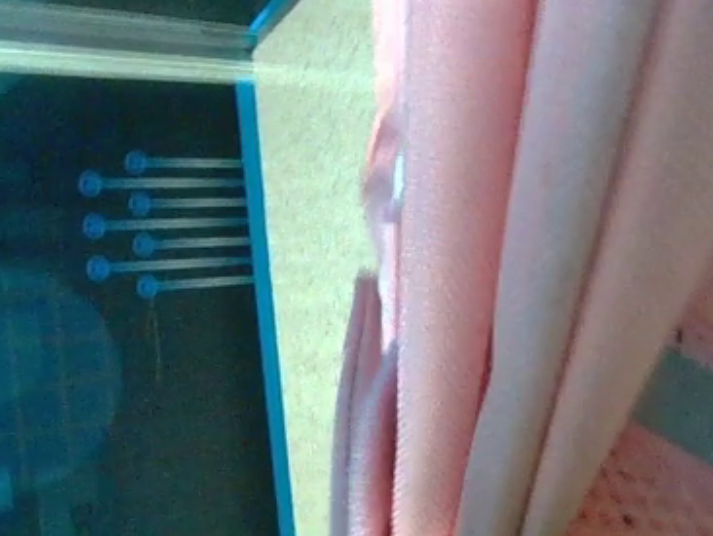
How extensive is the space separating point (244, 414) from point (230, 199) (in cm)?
20.2

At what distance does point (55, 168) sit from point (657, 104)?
0.68 m

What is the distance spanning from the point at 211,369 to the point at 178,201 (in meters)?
0.16

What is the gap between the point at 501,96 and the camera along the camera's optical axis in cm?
6.9

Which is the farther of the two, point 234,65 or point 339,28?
point 234,65

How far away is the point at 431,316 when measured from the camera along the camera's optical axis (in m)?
0.07

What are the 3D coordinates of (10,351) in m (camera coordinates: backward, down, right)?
(-0.653, 0.069, -0.280)

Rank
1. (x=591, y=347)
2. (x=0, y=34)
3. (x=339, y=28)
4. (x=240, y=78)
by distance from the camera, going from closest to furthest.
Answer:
(x=591, y=347) → (x=339, y=28) → (x=0, y=34) → (x=240, y=78)

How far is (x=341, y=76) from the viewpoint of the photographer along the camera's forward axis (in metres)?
0.51

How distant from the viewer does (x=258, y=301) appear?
2.409ft

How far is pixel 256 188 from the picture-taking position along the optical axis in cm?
72.2

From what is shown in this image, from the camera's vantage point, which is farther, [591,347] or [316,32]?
[316,32]

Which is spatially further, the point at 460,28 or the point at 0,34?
the point at 0,34

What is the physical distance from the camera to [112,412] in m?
0.68

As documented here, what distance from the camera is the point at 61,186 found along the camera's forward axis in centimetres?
68.1

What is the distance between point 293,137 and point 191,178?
0.528 ft

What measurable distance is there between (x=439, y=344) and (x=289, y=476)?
612mm

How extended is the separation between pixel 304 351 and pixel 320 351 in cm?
3.3

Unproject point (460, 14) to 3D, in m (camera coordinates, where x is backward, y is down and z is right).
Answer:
(-0.068, -0.022, 0.009)

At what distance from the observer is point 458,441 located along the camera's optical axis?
0.08m

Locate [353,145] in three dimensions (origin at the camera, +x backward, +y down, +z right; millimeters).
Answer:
(-503, -79, -1)

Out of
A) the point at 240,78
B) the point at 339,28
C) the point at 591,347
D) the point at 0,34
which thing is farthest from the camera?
the point at 240,78

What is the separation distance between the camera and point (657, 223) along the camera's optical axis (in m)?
0.07
